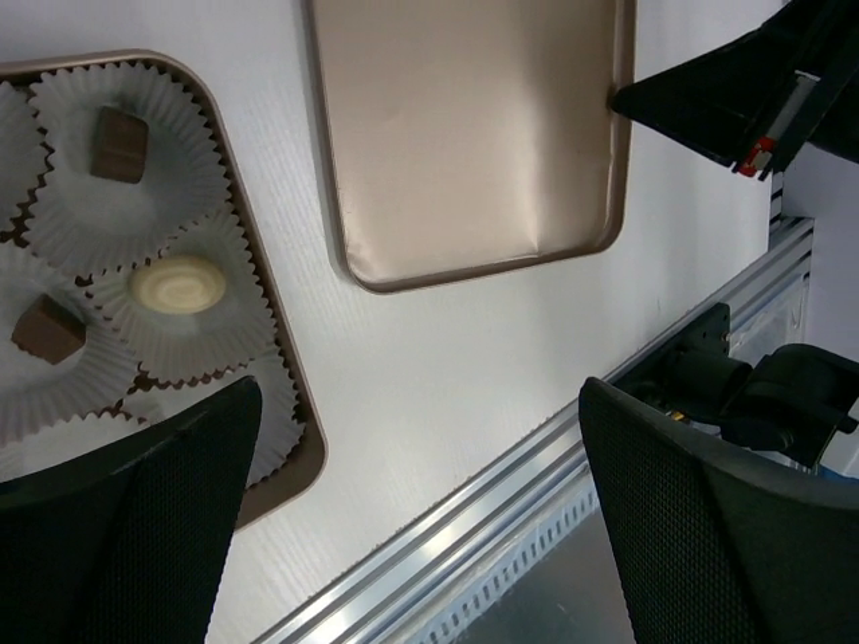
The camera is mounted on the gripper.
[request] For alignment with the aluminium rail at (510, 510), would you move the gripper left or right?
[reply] I'd say right.
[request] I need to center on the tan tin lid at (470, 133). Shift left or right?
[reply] Right!
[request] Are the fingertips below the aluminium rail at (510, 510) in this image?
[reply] No.
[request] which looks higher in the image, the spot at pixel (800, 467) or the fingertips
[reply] In the image, the fingertips appear higher than the spot at pixel (800, 467).
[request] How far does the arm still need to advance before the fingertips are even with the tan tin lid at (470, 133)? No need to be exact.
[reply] Looks like 20 cm.
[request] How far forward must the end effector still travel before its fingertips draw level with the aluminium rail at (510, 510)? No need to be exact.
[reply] 7 cm forward.
